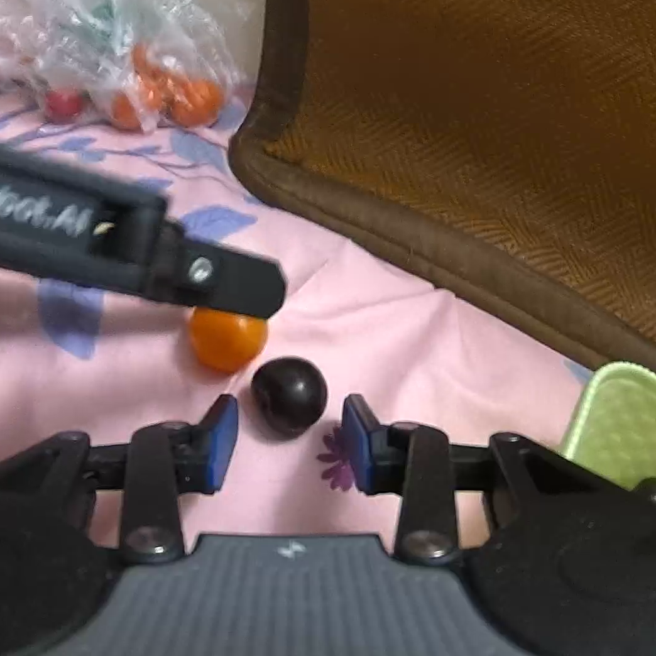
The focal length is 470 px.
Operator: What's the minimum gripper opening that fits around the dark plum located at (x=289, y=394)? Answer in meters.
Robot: 0.026 m
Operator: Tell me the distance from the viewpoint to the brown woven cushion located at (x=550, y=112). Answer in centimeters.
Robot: 22.0 cm
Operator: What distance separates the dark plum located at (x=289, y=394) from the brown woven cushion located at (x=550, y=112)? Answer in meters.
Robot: 0.213 m
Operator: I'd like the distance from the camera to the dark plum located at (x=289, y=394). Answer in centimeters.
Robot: 15.5 cm
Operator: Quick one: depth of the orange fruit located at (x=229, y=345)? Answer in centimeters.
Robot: 16.4 cm
